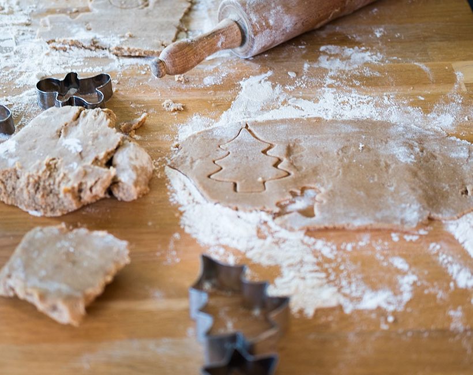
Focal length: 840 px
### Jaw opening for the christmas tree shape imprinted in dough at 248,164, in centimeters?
6.1 centimeters

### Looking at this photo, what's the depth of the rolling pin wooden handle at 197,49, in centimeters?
75.2 centimeters

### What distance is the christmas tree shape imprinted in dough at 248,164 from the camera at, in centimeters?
68.5 centimeters

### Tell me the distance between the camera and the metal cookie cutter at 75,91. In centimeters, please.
76.3 centimeters

